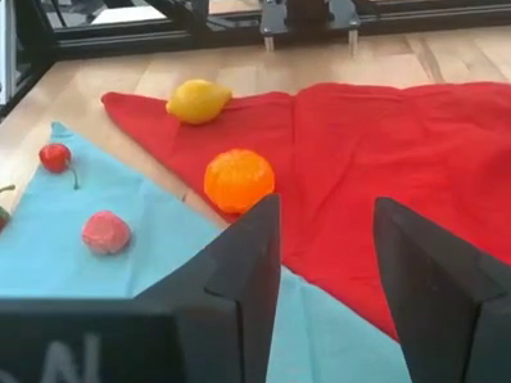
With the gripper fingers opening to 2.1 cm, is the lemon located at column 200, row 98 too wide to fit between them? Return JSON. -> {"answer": true}
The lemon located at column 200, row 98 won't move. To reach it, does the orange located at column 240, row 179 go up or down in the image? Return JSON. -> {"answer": "up"}
